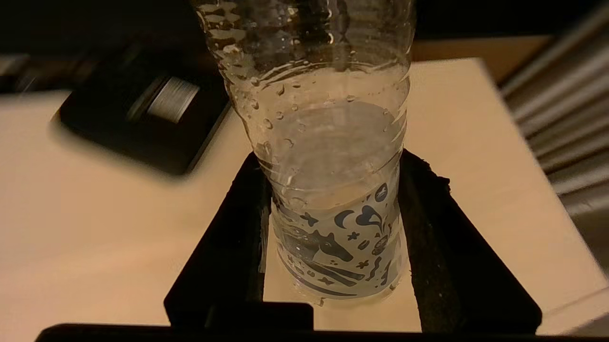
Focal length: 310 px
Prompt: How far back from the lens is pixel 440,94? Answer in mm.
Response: 342

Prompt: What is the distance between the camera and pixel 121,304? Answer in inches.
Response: 8.1

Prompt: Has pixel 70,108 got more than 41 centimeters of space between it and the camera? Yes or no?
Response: No.

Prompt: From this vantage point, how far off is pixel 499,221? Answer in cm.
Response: 29.4

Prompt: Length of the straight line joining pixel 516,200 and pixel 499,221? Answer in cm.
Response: 3.5

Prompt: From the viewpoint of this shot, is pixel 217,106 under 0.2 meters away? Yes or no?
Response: No.

